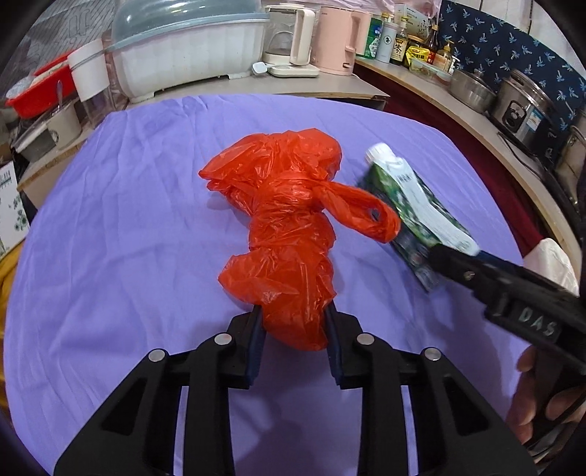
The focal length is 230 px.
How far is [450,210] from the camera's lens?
0.219m

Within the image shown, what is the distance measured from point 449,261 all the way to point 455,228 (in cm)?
5.0

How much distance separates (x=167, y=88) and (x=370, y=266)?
602 mm

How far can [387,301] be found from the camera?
148 millimetres

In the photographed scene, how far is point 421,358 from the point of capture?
0.061 metres

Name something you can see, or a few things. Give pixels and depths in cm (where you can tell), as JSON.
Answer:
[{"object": "crumpled red plastic bag", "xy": [285, 205], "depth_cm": 11.8}, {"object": "glass kettle", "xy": [289, 40]}, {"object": "pink kettle", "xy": [334, 40]}, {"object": "lidded white dish drainer", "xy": [183, 47]}, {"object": "purple cloth", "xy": [128, 220], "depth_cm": 15.6}, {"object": "green-and-white drink carton", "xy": [414, 205], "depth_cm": 16.1}]

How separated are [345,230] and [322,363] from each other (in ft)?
0.343

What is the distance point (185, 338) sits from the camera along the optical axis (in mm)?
116

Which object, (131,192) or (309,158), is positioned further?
(131,192)

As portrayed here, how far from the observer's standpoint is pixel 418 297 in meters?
0.152

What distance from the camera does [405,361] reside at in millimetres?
63

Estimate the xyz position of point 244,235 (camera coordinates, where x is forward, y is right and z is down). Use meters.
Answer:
(0.164, -0.037, -0.002)

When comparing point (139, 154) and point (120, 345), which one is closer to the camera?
point (120, 345)

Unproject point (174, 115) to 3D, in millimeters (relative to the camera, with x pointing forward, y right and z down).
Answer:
(258, -174, -178)

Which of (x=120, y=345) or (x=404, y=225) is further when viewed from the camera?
(x=404, y=225)

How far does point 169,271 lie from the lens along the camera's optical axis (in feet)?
0.457

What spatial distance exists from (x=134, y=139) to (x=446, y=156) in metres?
0.474

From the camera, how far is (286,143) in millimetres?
137
